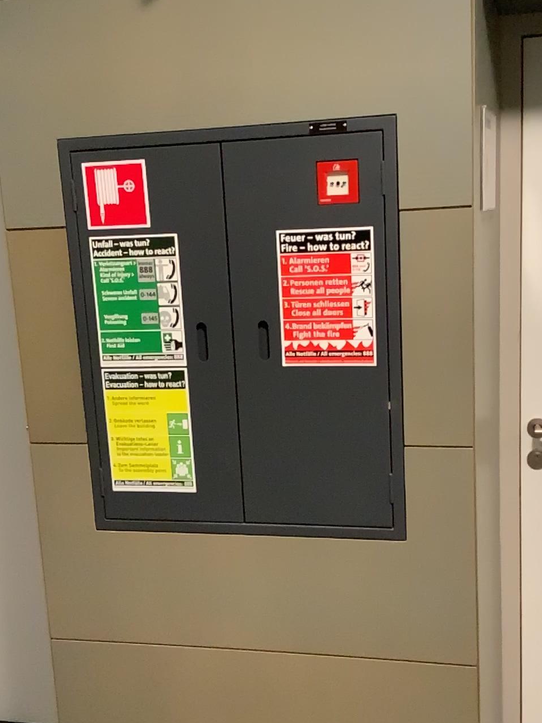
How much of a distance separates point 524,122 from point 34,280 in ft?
4.09

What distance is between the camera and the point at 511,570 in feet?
8.10

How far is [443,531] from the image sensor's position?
199cm

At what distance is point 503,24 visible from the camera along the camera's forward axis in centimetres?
222

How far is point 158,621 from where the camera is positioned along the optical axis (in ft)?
7.19

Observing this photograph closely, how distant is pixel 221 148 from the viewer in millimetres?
1944

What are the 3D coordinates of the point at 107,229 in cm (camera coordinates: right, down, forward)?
(-37, -29, 204)

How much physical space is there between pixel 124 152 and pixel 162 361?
47 cm

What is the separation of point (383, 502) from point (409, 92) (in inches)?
34.2

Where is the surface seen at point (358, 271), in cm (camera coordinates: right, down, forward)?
(19, -19, 192)

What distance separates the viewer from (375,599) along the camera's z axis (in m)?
2.04

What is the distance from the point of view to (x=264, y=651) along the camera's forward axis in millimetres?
2135

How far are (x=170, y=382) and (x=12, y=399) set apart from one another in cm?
89

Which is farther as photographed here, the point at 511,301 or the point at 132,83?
the point at 511,301

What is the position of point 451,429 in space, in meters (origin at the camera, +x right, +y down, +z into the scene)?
(0.40, 0.15, 2.00)

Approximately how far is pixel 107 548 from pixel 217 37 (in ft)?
3.92

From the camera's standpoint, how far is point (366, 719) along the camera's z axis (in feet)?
6.88

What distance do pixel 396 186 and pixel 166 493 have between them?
881 millimetres

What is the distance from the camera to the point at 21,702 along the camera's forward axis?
9.61 feet
